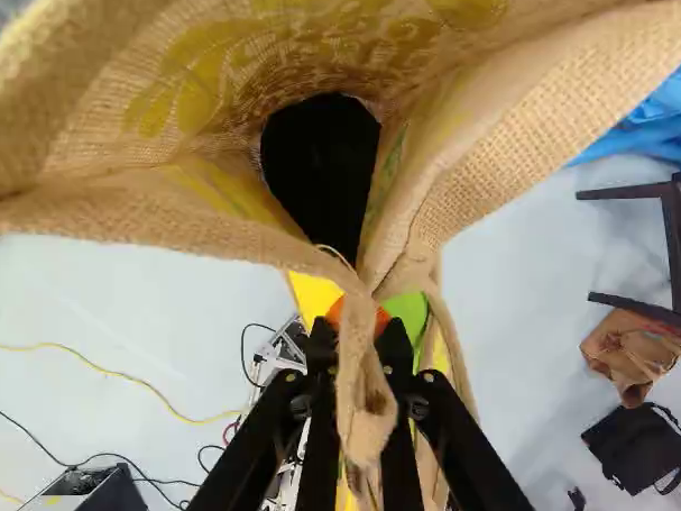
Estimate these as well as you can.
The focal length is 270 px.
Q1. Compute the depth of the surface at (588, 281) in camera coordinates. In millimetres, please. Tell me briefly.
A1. The camera is 1040mm from the surface at (588, 281).

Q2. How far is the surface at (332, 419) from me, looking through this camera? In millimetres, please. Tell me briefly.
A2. I'd estimate 104mm.

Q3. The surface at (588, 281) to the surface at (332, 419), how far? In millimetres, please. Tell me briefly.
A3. Just about 1398mm.

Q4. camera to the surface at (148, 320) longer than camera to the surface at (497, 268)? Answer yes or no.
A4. yes

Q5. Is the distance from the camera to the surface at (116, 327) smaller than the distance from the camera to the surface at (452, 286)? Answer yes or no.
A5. no

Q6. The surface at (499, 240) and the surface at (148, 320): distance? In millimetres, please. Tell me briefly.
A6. Roughly 1673mm in a straight line.

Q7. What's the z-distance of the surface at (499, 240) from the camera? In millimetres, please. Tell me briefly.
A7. 1072mm.

